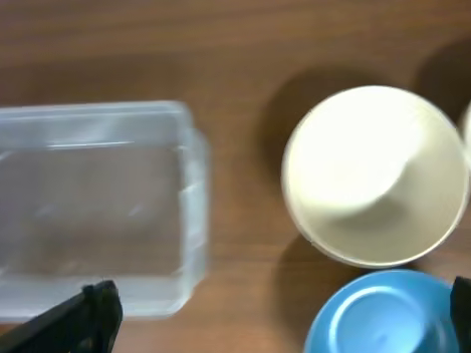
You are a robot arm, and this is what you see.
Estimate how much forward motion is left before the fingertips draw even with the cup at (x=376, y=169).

26.6 cm

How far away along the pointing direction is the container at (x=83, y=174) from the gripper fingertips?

28.3 cm

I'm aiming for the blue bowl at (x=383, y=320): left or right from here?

right

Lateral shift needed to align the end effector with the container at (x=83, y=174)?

left 23.4 cm

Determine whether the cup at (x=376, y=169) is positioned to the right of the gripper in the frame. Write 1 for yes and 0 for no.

1

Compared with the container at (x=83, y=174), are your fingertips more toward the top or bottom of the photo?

bottom

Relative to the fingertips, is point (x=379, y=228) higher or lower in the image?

higher

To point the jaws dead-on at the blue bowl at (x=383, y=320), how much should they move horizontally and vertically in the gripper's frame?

right 11.3 cm, then down 21.1 cm

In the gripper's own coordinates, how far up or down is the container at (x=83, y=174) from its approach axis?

down 8.6 cm

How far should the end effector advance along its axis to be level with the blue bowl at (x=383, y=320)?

18.3 cm

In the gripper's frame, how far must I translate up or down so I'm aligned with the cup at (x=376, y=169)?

down 7.1 cm

